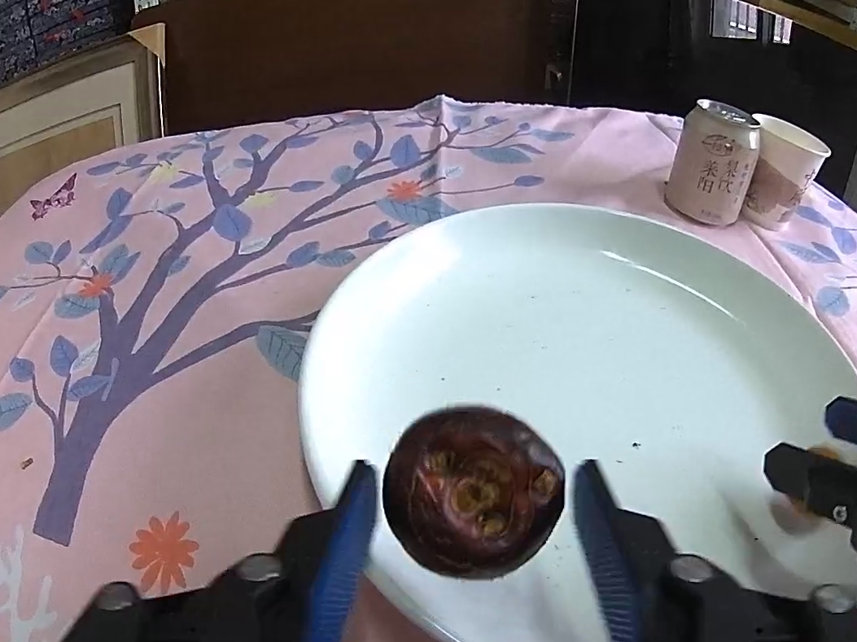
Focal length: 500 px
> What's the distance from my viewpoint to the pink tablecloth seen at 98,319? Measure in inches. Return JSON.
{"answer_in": 9.2}
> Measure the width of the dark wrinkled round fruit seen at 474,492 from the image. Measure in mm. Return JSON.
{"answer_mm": 40}
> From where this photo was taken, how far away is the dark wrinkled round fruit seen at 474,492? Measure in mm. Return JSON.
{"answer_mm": 105}
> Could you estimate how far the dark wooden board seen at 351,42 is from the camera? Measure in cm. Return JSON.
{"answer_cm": 85.6}
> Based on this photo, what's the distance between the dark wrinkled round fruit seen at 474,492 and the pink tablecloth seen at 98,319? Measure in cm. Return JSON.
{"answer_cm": 26.2}
